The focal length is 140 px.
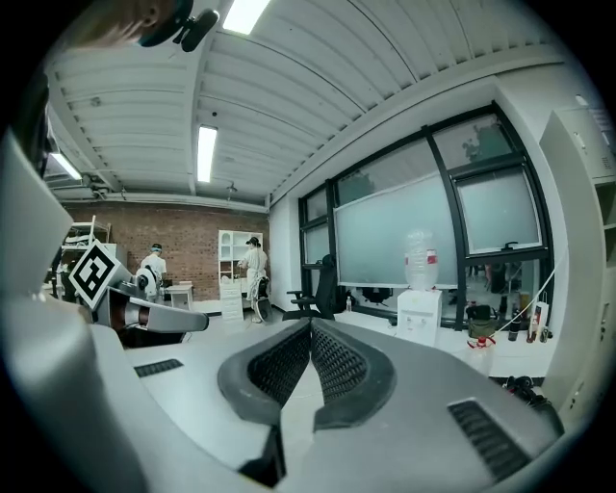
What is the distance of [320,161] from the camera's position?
211.8 centimetres

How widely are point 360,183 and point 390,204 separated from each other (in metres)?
0.63

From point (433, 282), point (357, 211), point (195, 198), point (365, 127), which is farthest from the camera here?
point (195, 198)

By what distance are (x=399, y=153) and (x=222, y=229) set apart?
3.72 metres

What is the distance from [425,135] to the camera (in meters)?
1.17

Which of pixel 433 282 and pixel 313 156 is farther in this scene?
pixel 313 156

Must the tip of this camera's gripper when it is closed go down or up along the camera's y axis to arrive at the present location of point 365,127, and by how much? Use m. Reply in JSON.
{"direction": "up", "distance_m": 1.554}

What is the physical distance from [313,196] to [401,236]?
2002mm

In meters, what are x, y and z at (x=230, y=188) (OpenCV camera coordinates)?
(-1.456, -1.094, 2.338)

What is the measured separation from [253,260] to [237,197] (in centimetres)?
189.7

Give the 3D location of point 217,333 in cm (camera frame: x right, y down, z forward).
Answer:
(-153.0, 139.5, 193.6)

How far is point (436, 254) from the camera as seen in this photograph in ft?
2.86

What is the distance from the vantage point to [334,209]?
241.6 cm

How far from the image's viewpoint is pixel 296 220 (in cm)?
313.4

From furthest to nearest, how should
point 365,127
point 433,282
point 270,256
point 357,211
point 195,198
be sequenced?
point 270,256 > point 195,198 > point 357,211 > point 365,127 > point 433,282

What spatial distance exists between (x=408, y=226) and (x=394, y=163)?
87.9 centimetres

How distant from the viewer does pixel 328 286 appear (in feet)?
5.12

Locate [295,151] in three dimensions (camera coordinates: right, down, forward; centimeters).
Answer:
(-25.8, -159.7, 213.4)

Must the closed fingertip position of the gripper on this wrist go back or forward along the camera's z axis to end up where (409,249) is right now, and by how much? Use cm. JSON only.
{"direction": "forward", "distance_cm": 86.8}

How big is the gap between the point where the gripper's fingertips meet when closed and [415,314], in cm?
116.3

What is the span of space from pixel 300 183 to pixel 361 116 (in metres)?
1.57

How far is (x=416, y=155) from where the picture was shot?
1361 mm

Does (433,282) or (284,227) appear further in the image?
(284,227)

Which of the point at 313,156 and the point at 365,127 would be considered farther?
the point at 313,156

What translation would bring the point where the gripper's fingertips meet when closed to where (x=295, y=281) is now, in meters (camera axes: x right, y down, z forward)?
(-0.295, 0.632, 2.828)

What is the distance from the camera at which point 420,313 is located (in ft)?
2.76

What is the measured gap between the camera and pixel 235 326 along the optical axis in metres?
2.27
